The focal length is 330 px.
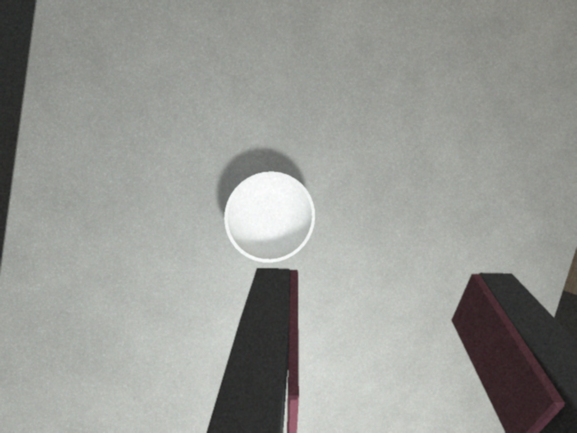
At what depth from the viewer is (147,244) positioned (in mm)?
369

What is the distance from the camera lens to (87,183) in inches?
13.62

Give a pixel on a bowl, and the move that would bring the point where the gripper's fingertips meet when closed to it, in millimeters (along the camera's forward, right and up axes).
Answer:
(270,216), offset (303, -47, 21)

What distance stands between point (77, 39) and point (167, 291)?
0.278 metres

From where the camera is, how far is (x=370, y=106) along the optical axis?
0.404 m

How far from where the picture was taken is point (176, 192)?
0.368m

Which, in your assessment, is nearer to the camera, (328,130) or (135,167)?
(135,167)

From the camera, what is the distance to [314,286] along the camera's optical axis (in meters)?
0.423

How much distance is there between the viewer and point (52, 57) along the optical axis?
1.057 ft

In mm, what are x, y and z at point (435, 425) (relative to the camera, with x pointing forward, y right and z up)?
(505, 228, -323)

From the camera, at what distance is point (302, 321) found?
1.401 ft

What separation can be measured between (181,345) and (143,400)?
8.1 centimetres

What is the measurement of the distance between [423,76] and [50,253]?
48.0 cm

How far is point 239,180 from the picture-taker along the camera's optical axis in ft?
1.251

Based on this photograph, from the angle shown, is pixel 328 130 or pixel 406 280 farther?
pixel 406 280

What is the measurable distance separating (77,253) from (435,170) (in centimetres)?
44.4

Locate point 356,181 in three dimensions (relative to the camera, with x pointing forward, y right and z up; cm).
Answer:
(41.5, 8.6, 4.4)

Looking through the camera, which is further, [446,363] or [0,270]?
[446,363]
